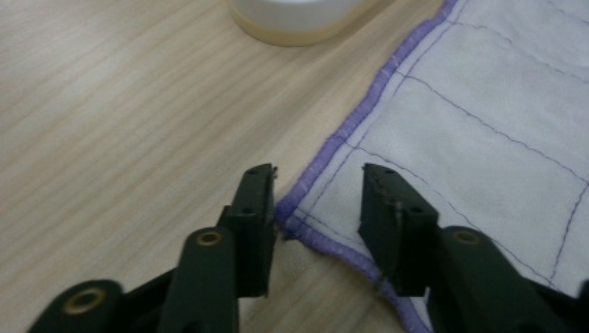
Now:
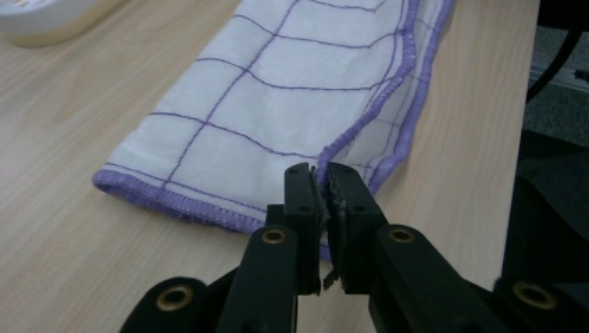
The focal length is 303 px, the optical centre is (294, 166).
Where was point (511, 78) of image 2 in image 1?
out of view
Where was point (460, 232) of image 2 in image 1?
out of view
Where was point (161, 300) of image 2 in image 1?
on the gripper
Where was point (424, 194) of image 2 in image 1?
out of view
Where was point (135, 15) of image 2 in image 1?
[409, 19]
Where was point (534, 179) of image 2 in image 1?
out of view
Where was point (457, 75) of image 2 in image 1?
out of view
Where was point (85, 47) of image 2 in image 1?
[344, 62]
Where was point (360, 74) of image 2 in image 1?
out of view
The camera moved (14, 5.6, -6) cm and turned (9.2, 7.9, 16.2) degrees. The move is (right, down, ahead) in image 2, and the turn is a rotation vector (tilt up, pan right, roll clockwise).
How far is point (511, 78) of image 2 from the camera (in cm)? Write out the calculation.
Match in image 1: out of view, so can't triangulate
Depth: about 18.9 cm
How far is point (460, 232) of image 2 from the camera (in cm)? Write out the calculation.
Match in image 1: out of view, so can't triangulate
Depth: about 13.6 cm
